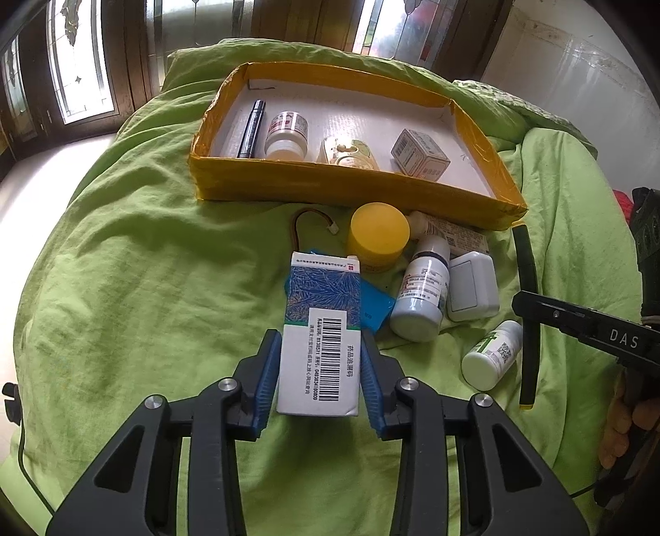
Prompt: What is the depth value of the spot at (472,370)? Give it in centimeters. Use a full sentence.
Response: The range from the camera to the spot at (472,370) is 14.2 cm.

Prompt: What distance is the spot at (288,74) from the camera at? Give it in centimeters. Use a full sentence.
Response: The camera is separated from the spot at (288,74) by 26.4 cm.

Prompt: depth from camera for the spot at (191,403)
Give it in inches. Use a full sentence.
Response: Measured from the camera, the spot at (191,403) is 2.7 in away.

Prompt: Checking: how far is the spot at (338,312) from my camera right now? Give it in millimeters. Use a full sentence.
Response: Seen from the camera, the spot at (338,312) lies at a depth of 99 mm.

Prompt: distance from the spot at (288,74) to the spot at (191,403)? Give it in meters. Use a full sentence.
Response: The segment joining the spot at (288,74) and the spot at (191,403) has a length of 0.363 m.

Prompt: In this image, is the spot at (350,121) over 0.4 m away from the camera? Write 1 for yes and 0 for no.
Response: 0

